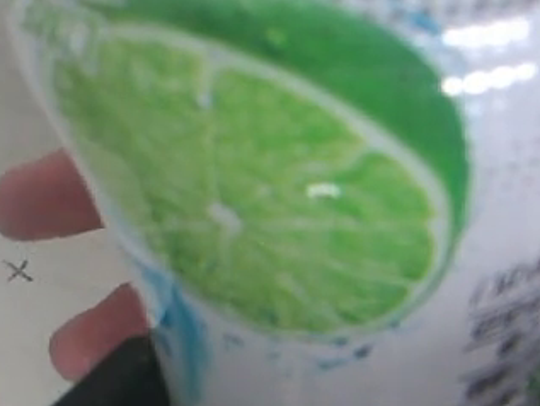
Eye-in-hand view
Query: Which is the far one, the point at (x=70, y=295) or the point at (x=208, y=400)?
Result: the point at (x=70, y=295)
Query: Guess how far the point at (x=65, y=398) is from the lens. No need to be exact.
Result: about 100 mm
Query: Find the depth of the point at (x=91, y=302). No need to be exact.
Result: about 274 mm
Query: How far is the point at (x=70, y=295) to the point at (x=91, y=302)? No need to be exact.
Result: about 7 mm
